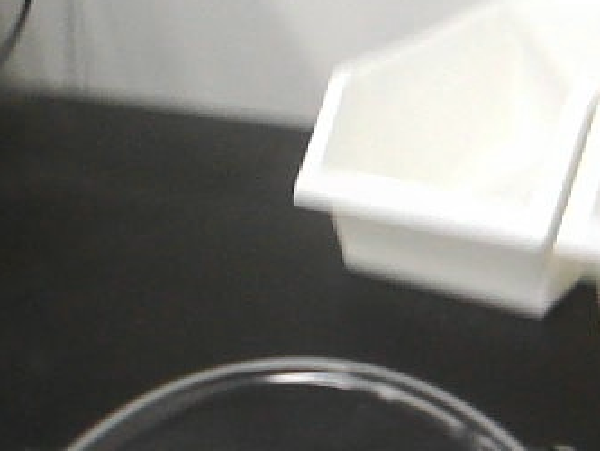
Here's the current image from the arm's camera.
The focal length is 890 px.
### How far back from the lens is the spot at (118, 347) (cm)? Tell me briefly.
The camera is separated from the spot at (118, 347) by 47.9 centimetres.

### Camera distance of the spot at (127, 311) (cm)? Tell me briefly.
The camera is separated from the spot at (127, 311) by 51.7 centimetres.

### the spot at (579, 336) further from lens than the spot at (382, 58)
Nope

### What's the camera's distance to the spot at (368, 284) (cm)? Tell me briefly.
The spot at (368, 284) sits 50.2 centimetres from the camera.

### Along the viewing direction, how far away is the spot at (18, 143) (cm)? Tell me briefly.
The camera is separated from the spot at (18, 143) by 89.2 centimetres.

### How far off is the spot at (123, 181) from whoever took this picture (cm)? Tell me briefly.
The camera sees the spot at (123, 181) at a depth of 73.8 centimetres.

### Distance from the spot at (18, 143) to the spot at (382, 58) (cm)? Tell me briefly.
The distance of the spot at (382, 58) from the spot at (18, 143) is about 49.2 centimetres.

